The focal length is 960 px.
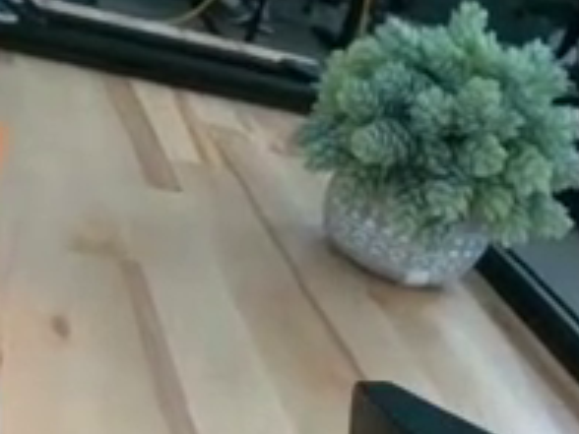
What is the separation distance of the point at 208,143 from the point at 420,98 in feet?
0.701

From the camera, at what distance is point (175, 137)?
0.658 m

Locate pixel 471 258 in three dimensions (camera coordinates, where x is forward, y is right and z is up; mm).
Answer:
(541, 94, -23)

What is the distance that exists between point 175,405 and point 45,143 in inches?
9.87

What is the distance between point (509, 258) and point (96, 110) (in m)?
0.280

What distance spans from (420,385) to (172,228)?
0.157 m

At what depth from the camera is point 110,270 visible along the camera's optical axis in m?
0.462

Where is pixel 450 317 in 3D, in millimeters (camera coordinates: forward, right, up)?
(544, 84, -55)

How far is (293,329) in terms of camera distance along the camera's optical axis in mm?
473

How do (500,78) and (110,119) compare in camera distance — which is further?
(110,119)

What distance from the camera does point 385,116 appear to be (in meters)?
0.498

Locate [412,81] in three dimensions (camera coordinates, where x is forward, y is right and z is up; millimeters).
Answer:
(498, 57, 66)

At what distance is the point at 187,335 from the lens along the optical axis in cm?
43.3

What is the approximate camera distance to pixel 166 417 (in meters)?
0.372

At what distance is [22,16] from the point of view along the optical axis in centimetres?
71.4

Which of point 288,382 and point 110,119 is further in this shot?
point 110,119

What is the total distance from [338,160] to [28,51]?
0.308m

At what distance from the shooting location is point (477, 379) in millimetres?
491

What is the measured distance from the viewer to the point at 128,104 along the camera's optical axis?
68.4 centimetres

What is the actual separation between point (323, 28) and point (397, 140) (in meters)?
3.203
